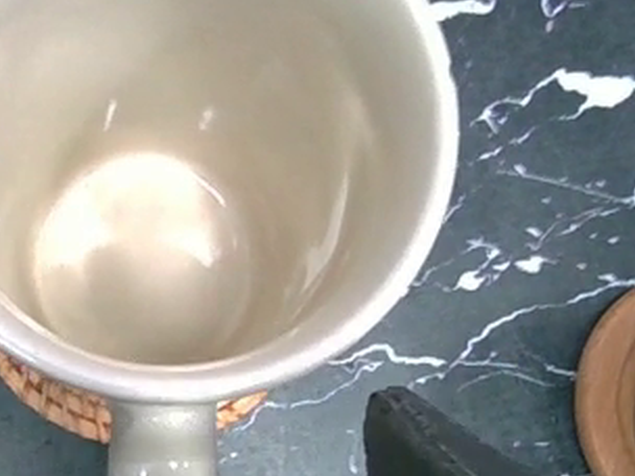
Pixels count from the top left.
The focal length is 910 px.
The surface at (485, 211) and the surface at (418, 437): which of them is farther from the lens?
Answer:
The surface at (485, 211).
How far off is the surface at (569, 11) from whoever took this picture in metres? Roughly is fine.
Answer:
0.33 m.
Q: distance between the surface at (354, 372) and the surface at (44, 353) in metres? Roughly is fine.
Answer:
0.17 m.
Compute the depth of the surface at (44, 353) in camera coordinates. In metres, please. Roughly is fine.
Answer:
0.13 m.
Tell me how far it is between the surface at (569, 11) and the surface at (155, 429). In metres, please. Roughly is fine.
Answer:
0.25 m.
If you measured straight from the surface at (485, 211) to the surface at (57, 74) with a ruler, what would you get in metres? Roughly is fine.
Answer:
0.17 m.
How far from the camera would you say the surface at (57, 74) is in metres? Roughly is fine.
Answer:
0.18 m.
